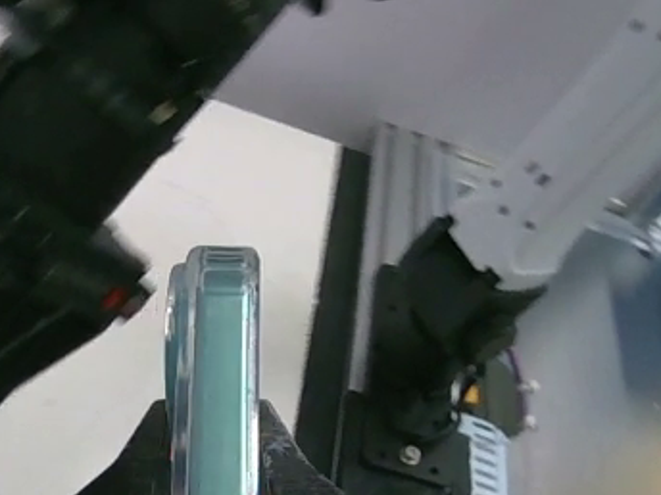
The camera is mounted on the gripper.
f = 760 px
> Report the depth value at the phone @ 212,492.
That's 92 millimeters.
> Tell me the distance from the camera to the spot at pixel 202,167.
Looks like 683 millimeters.
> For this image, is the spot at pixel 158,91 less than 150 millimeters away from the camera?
No.
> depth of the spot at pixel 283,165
Its depth is about 727 millimeters.
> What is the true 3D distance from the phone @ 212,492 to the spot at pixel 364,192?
roughly 663 millimeters
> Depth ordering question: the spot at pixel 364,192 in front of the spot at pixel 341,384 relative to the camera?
No.
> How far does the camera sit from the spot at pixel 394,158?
Somewhere near 798 millimeters.
